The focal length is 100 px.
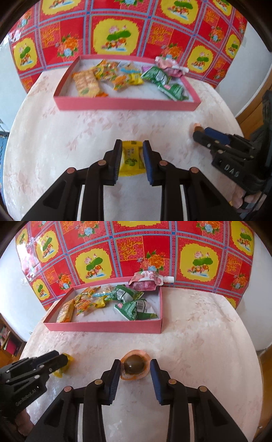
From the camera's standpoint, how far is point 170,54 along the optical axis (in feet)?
0.850

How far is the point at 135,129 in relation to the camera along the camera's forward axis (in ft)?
0.513

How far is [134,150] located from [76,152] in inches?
3.05

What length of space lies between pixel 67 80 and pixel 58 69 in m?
0.112

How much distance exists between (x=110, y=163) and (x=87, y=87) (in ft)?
0.427

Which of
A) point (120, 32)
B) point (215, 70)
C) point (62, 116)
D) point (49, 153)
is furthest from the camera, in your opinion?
point (215, 70)

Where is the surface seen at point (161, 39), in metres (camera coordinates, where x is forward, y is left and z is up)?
(0.220, -0.080, 0.209)

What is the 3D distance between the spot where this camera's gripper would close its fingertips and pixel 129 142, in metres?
0.012

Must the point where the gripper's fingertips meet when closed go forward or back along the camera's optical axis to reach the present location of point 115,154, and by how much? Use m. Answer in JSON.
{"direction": "back", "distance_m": 0.042}

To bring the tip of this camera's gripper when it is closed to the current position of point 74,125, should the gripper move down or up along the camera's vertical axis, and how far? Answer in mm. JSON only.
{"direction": "up", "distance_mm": 20}

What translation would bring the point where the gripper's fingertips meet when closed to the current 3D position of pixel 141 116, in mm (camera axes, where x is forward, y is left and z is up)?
(42, -18, 33)

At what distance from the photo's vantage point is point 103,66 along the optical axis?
0.214 metres

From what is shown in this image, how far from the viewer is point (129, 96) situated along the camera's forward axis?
19.6 cm

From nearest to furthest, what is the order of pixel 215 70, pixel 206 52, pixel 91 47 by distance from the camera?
pixel 91 47 < pixel 206 52 < pixel 215 70

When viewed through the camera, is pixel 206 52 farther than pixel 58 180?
Yes

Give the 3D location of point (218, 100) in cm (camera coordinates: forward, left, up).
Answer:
(26.6, -30.1, 5.4)

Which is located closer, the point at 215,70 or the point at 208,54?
the point at 208,54

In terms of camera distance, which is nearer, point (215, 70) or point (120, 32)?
point (120, 32)

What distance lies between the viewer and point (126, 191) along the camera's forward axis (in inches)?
4.00

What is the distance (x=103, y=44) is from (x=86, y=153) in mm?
251

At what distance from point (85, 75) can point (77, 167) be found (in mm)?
161

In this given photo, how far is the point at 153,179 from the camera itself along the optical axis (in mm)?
63

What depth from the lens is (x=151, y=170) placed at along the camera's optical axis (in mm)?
71

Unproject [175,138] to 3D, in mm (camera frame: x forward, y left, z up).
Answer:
(159, -74, -37)

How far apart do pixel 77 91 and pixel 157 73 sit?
172 millimetres

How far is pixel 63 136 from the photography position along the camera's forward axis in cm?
12.7

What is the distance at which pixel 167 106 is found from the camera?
7.01 inches
